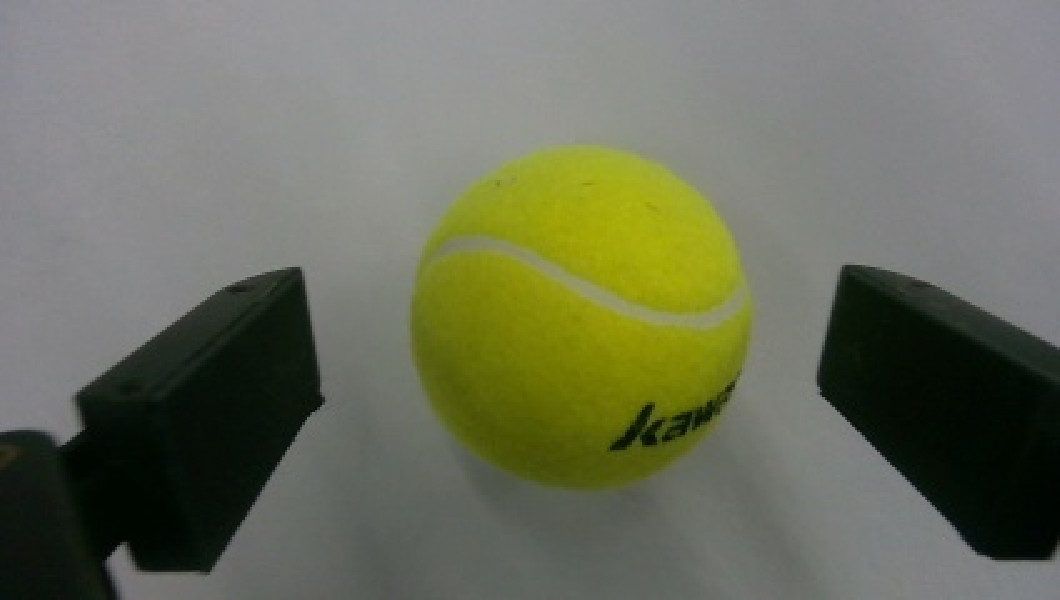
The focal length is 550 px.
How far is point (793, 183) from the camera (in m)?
0.147
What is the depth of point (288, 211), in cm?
14.9
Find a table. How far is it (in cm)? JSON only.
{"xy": [188, 123], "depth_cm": 15.1}
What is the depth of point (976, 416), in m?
0.067
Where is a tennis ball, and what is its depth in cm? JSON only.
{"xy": [581, 311], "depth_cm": 8.1}
